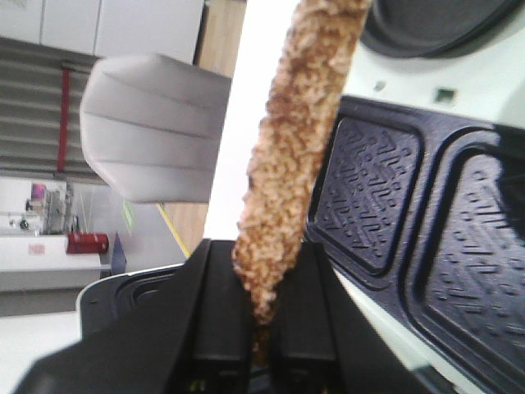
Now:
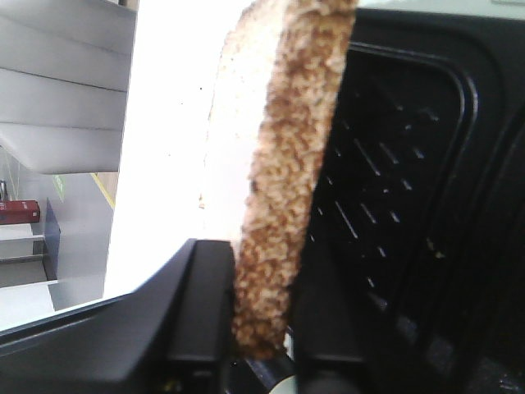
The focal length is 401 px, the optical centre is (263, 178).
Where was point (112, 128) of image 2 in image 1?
[192, 167]
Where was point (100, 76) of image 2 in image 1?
[184, 124]
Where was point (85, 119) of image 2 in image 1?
[171, 159]
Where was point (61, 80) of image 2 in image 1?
[154, 127]
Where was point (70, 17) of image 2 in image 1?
[166, 79]
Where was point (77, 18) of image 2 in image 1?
[171, 79]
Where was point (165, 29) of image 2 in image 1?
[255, 97]
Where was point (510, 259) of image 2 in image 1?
[440, 219]
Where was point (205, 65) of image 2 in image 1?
hidden
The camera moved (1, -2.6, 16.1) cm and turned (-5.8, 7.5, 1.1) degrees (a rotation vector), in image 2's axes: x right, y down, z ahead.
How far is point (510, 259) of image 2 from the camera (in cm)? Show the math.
In image 1: (440, 219)
Lens distortion: small
Without the rotation = (440, 219) rotated by (5.8, -7.5, -1.1) degrees = (380, 175)
Shift in x = 380 − 510 = -130 px
Pixels from centre = 380 − 263 = 117 px
Depth = (focal length × move right − pixels from centre × move ahead) ÷ shift = (401 × 1 − 117 × 16.1) ÷ (-130) = (401 − 1883.7) ÷ (-130) = -1482.7 ÷ (-130) = 11.4 cm
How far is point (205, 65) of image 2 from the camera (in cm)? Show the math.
In image 1: hidden, so can't triangulate
Depth ≈ 36.2 cm
